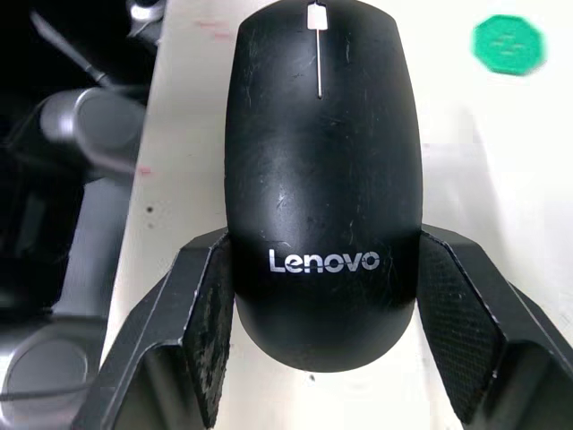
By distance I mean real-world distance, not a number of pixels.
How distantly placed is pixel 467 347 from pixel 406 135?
2.11 inches

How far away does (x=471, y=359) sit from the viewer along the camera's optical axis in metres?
0.064

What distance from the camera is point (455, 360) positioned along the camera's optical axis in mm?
70

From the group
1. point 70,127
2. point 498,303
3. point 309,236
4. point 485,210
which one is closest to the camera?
point 498,303

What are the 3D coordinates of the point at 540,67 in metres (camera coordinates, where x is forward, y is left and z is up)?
(0.216, -0.158, 0.090)

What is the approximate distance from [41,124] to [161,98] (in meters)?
0.193

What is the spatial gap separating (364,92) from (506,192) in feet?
0.478

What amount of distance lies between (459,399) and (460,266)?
27mm

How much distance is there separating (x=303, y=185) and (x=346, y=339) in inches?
1.49

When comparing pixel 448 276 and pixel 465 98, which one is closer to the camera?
pixel 448 276

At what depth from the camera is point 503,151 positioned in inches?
7.90

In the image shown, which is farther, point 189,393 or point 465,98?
point 465,98

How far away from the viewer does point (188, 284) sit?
0.066 meters

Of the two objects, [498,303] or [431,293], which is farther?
[431,293]

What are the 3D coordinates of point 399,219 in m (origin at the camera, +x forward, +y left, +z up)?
(0.085, -0.028, -0.002)

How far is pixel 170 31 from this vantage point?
9.68 inches

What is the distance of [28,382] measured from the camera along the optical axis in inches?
11.02

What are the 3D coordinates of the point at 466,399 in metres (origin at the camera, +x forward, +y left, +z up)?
(0.066, -0.034, -0.035)

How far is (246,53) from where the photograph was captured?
0.099 metres

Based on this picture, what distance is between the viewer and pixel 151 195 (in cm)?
20.7

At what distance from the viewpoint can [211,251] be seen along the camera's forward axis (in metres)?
0.077

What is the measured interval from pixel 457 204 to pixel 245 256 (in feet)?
0.487

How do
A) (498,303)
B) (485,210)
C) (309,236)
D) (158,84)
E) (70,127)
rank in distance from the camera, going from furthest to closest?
(70,127) > (158,84) > (485,210) > (309,236) > (498,303)
